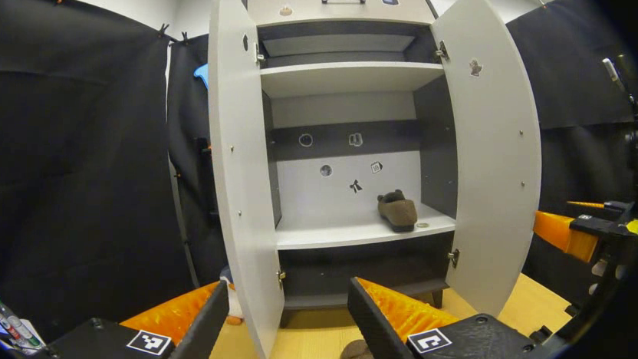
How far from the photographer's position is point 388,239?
529mm

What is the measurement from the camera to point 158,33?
0.756 meters

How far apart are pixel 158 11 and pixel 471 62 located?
1.826 m

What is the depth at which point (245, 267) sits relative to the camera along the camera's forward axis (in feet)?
0.961

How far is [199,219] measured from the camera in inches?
41.03

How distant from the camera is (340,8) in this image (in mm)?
459

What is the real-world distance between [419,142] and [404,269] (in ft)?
1.499

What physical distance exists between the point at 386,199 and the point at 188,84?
3.319 feet

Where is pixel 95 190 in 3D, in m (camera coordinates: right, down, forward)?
(-0.714, 0.045, 0.544)

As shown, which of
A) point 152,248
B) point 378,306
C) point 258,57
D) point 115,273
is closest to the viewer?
point 378,306

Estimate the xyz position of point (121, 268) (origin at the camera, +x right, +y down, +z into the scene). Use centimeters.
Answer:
(-68.3, 36.4, 60.0)

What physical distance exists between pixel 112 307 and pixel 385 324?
0.939m

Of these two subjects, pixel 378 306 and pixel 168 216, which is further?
pixel 168 216

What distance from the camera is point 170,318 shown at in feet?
0.277

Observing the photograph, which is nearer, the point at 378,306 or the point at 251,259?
the point at 378,306

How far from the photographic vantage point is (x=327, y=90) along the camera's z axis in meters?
0.683

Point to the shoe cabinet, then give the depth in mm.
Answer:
(343, 12), 461 mm

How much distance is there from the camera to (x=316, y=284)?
0.607 m
